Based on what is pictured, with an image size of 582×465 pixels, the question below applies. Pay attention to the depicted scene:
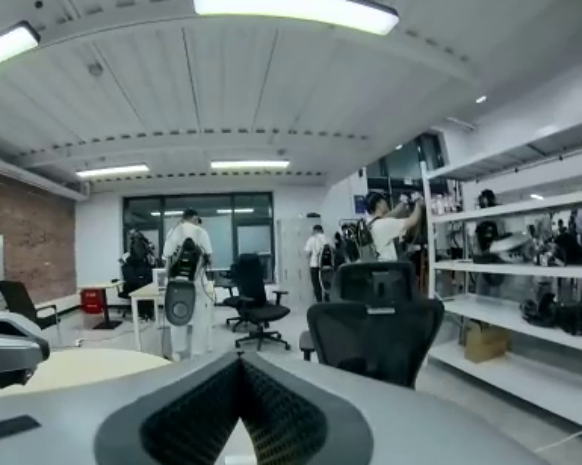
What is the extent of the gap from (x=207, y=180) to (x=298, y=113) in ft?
9.12

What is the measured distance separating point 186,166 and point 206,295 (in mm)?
2973

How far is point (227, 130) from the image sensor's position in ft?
10.16

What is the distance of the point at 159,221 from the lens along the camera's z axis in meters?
4.59

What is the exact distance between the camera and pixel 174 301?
203.5 cm

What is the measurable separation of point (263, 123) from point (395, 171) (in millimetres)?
4629

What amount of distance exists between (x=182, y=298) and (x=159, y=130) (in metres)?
2.35

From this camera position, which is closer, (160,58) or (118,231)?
(160,58)

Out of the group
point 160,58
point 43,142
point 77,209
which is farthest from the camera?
point 77,209

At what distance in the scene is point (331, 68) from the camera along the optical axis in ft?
6.89

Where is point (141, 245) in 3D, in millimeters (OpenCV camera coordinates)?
(-2868, 241, 3798)

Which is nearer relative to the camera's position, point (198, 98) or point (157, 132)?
point (198, 98)

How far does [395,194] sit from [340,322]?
617.2 centimetres

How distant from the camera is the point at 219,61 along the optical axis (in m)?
1.78

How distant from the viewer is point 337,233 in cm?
545.5

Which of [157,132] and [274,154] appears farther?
[274,154]

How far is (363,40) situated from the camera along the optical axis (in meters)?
1.54

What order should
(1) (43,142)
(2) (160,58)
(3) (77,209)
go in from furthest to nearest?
(3) (77,209), (1) (43,142), (2) (160,58)

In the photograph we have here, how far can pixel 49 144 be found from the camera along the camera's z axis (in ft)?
6.91

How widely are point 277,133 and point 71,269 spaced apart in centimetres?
524.6

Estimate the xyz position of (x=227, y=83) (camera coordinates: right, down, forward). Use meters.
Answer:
(-0.605, -1.591, 2.119)

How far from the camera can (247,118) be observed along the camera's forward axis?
2862 mm

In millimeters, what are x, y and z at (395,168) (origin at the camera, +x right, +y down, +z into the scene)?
(2951, -1772, 6300)
